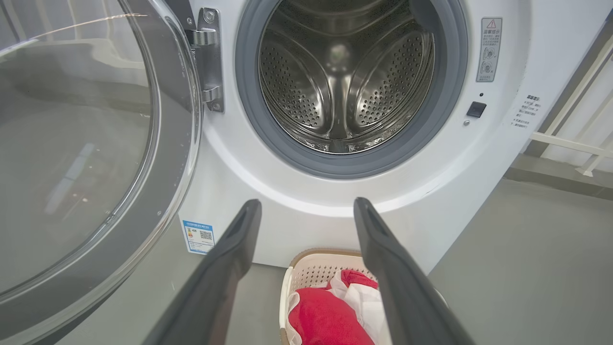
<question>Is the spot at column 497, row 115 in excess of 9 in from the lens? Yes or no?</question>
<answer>Yes.</answer>
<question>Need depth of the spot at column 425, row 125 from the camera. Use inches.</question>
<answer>I'd estimate 15.6 in.</answer>
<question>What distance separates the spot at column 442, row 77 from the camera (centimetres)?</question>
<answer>It's about 36.1 cm away.</answer>
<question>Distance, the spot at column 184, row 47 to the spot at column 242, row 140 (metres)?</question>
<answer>I get 0.190 m.</answer>
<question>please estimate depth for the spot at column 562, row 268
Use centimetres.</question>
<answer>The spot at column 562, row 268 sits about 75.9 cm away.</answer>
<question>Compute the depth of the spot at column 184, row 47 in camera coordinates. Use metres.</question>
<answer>That's 0.291 m.</answer>
